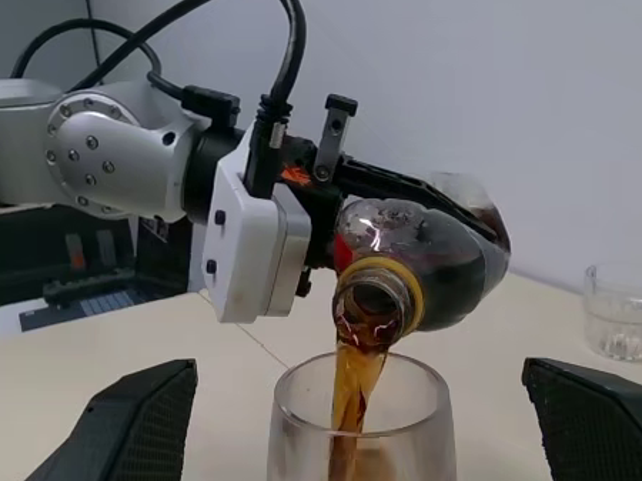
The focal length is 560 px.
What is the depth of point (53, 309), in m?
1.102
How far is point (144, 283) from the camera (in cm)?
110.1
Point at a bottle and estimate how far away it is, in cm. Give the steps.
Pixel: (385, 247)
Opposite edges: (415, 203), (425, 331)
Span in the image = sqrt((425 - 415)^2 + (331 - 203)^2) = 128 px
Physical span: about 4.3 cm
Distance = focal length * physical span / span in the image = 560 * 4.3 / 128 = 18.8 cm
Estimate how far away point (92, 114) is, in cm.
24.1
